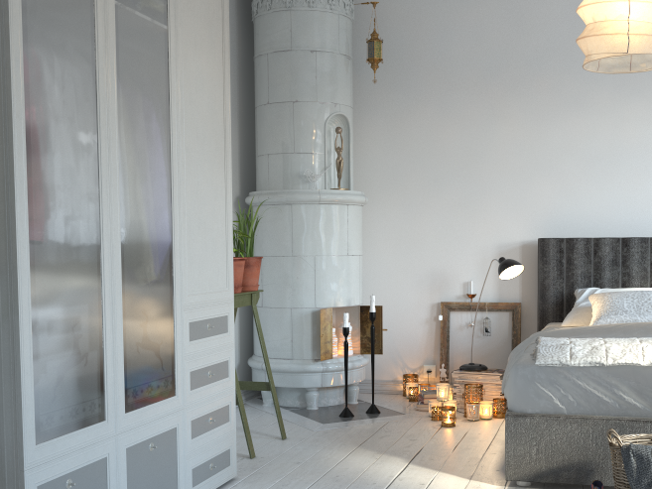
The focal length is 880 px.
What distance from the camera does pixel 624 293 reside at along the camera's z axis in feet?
15.8

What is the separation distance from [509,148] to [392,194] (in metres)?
0.83

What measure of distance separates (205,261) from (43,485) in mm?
1250

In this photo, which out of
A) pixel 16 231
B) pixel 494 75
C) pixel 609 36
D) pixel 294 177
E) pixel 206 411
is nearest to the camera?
pixel 16 231

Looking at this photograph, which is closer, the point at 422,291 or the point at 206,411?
the point at 206,411

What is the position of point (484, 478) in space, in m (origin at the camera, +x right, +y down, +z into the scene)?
(0.68, 1.01, 3.70)

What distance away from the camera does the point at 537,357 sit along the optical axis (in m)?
3.53

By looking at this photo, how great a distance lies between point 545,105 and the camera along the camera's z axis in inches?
222

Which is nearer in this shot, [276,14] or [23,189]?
[23,189]

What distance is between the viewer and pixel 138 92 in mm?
3982

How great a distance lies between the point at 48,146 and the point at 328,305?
7.64 ft

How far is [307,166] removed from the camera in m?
5.38

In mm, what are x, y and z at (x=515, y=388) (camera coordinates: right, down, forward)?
(776, 588, 3543)

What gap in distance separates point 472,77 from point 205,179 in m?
2.77

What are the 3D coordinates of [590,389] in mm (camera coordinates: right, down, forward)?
(1056, 576, 3434)

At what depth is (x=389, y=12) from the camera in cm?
595

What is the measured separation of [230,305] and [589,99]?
2.98m

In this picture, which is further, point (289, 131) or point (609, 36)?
point (289, 131)

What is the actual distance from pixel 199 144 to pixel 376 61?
240 cm

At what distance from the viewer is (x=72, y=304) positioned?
3.29 m

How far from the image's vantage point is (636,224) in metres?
5.46

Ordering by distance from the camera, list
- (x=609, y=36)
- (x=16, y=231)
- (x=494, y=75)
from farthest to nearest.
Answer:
(x=494, y=75) > (x=609, y=36) > (x=16, y=231)

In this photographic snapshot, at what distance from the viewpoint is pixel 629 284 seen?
5311mm
